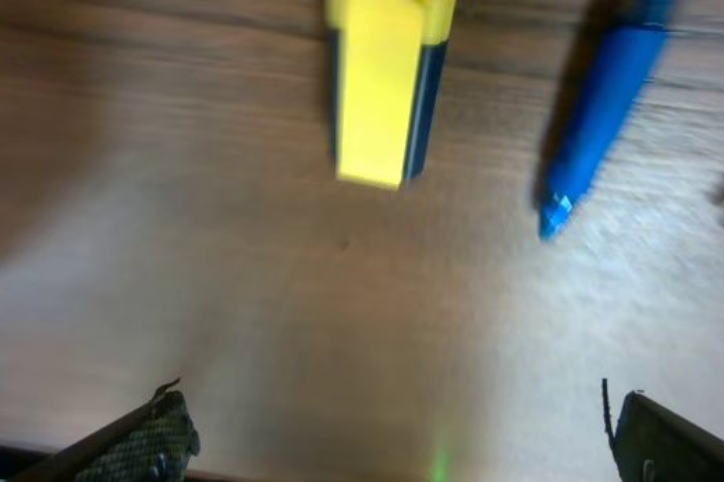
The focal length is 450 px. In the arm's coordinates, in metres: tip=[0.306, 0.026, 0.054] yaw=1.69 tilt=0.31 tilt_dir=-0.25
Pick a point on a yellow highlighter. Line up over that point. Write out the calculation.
Yellow highlighter: pixel (389, 32)
Where the gripper would land: (428, 232)
Gap right in the image ≈ -0.009 m
Gap up in the image ≈ 0.063 m
Image right, in the arm's axes = (cos(yaw), sin(yaw)) = (cos(1.69), sin(1.69)) = (-0.119, 0.993)
Image up, in the arm's axes = (-sin(yaw), cos(yaw)) = (-0.993, -0.119)
Move = gap right · image right + gap up · image up = -0.009 · (-0.119, 0.993) + 0.063 · (-0.993, -0.119) = (-0.061, -0.016) m
New position = tip + move = (0.306, 0.026) + (-0.061, -0.016) = (0.245, 0.010) m
Length of the move = √((-0.061)² + (-0.016)²) = 0.063 m
Lined up already (within 0.02 m)? 0.063 ≥ 0.02, so no
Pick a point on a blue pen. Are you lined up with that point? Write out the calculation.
Blue pen: pixel (636, 39)
Where the gripper would land: (428, 232)
Gap right in the image ≈ 0.041 m
Gap up in the image ≈ 0.062 m
Image right, in the arm's axes = (cos(yaw), sin(yaw)) = (cos(1.69), sin(1.69)) = (-0.119, 0.993)
Image up, in the arm's axes = (-sin(yaw), cos(yaw)) = (-0.993, -0.119)
Move = gap right · image right + gap up · image up = 0.041 · (-0.119, 0.993) + 0.062 · (-0.993, -0.119) = (-0.066, 0.033) m
New position = tip + move = (0.306, 0.026) + (-0.066, 0.033) = (0.240, 0.059) m
Length of the move = √((-0.066)² + 0.033²) = 0.074 m
Lined up (within 0.02 m)? 0.074 ≥ 0.02, so no
